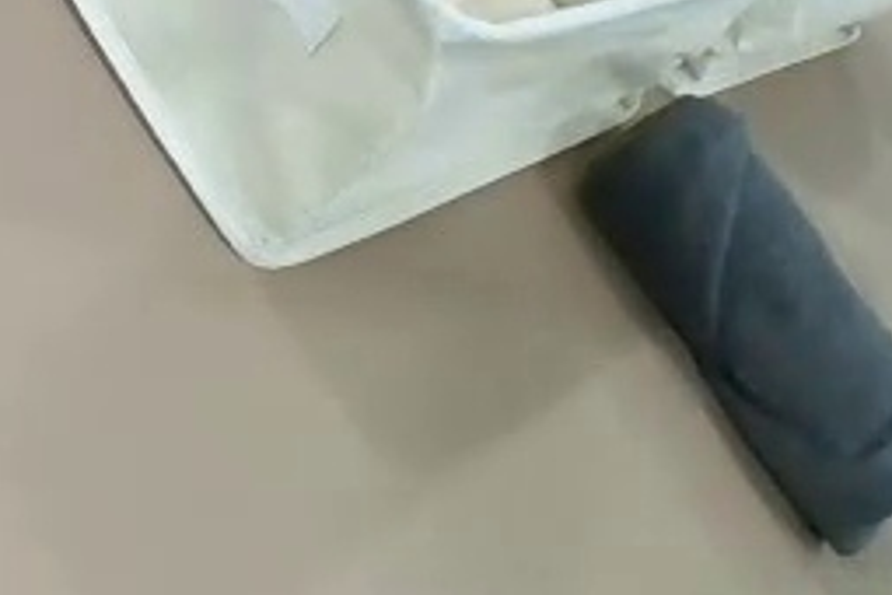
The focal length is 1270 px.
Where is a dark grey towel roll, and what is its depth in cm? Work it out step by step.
Position in the image: (704, 225)
Edge pixels: (701, 373), (841, 274)
Apparent span = √((841 − 701)² + (373 − 274)²) = 171 px
Physical span ≈ 7.8 cm
Depth = focal length × physical span / apparent span = 1270 × 7.8 / 171 = 57.9 cm
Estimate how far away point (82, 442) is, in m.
0.38
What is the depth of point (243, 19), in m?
0.41
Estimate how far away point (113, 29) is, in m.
0.43
